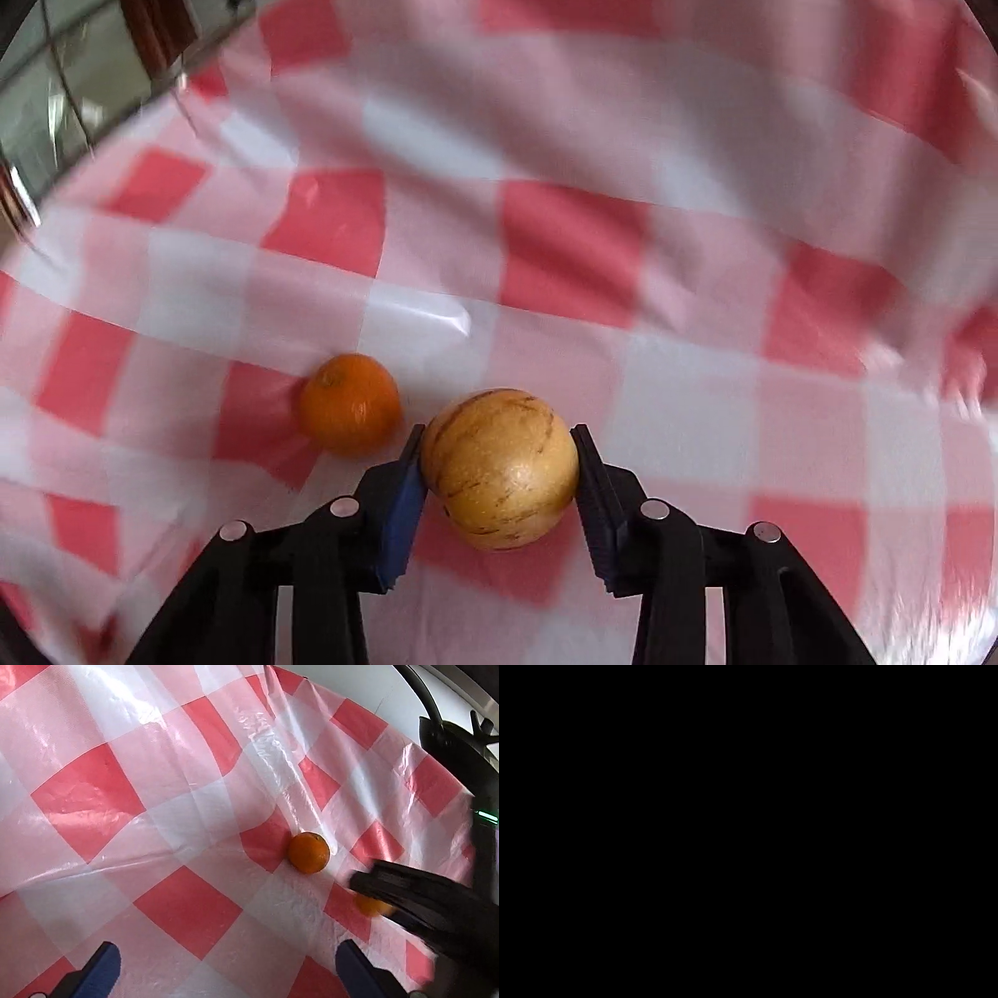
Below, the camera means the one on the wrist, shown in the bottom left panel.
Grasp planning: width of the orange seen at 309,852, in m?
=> 0.041
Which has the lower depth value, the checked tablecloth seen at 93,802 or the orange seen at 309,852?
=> checked tablecloth
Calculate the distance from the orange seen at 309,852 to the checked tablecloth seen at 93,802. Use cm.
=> 18.2
